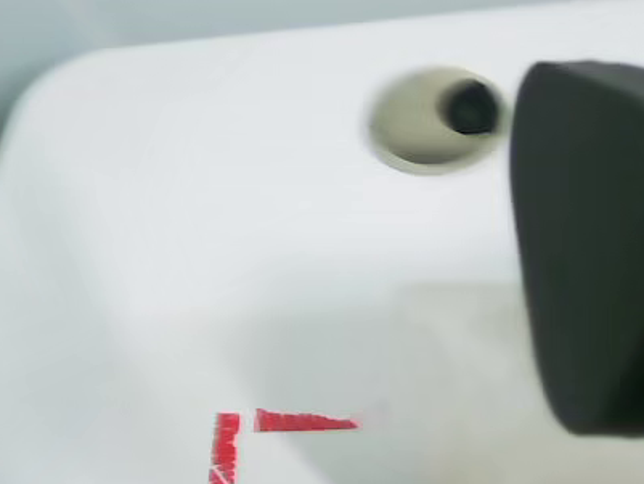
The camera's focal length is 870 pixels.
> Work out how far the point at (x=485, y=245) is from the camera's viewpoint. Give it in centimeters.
36.5 centimeters.
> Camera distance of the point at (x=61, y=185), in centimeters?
43.2 centimeters.
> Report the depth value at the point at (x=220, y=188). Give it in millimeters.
411 millimeters.
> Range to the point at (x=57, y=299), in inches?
15.3 inches.
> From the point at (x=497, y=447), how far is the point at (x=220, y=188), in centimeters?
17.4 centimeters.
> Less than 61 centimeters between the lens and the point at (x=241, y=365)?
Yes.
